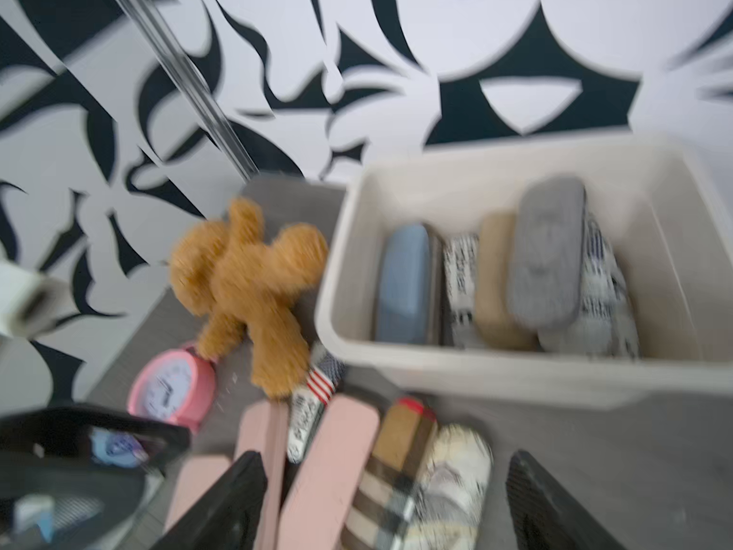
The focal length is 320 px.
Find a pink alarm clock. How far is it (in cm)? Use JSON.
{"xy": [171, 389], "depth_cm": 45.0}
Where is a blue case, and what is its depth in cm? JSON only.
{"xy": [402, 285], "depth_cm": 35.6}
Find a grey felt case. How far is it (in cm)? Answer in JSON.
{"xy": [547, 255], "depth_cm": 29.0}
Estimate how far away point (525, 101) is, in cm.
41.7
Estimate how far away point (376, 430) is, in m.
0.363
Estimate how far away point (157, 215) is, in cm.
61.2
